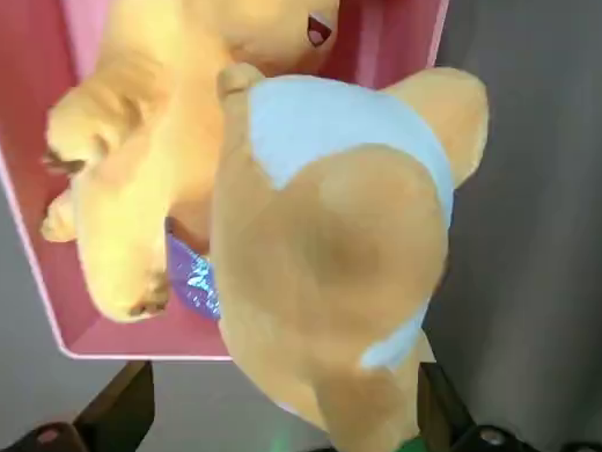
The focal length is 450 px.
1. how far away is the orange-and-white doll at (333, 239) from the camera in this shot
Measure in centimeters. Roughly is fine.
15 centimeters
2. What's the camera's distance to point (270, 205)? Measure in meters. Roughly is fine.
0.16 meters
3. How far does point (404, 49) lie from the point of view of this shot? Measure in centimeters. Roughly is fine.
27 centimeters
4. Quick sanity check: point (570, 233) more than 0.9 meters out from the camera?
No
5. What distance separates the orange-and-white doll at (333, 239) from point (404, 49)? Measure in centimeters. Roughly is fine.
18 centimeters
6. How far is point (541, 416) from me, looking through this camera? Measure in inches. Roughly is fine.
23 inches
